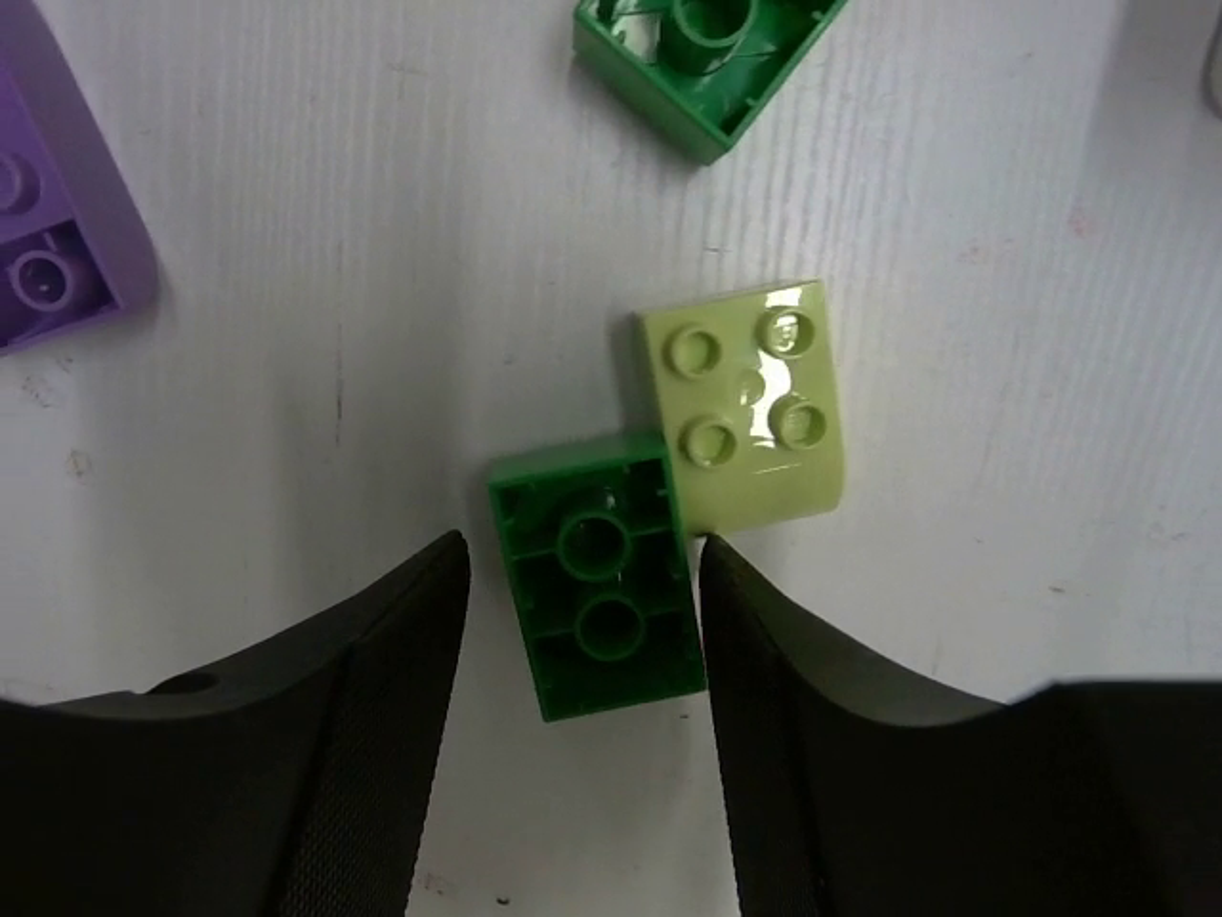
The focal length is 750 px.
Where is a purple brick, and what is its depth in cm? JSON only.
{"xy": [79, 262], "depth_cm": 11.9}
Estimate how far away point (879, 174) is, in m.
0.141
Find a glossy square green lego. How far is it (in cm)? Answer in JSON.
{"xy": [739, 363], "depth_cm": 12.9}
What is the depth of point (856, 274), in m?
0.145
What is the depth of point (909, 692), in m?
0.074
